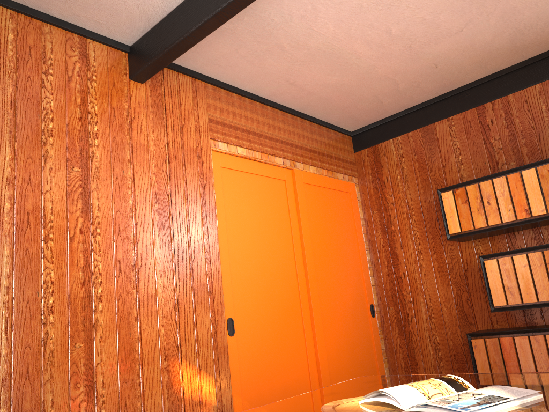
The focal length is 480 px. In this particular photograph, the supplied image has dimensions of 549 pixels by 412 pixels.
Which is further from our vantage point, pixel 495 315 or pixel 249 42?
pixel 495 315

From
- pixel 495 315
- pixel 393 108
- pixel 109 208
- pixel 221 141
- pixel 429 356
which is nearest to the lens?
pixel 109 208

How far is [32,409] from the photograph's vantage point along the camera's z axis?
197cm

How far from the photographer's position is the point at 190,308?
267 centimetres

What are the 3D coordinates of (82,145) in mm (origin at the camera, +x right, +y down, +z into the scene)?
(-981, -309, 2433)

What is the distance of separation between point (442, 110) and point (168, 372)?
2.94m

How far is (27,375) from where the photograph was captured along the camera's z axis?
6.51ft

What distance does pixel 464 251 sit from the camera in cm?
370

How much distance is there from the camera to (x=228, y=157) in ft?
10.7

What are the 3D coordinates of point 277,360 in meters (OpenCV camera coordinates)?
(0.02, 1.03, 3.15)

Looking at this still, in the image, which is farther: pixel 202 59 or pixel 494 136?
pixel 494 136

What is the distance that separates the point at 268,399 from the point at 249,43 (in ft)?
7.28

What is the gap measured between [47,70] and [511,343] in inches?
126

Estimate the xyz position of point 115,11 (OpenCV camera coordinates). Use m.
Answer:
(-0.83, -1.02, 2.49)

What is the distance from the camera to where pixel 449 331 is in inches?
146

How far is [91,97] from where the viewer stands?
2540mm

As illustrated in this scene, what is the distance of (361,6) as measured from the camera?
268cm

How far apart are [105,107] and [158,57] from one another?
15.5 inches

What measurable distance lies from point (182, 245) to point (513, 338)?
2242mm

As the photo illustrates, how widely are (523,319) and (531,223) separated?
716mm

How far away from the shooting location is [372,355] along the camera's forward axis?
12.9 feet

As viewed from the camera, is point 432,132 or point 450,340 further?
point 432,132

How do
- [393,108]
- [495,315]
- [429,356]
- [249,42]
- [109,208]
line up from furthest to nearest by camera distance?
[393,108] > [429,356] > [495,315] > [249,42] > [109,208]
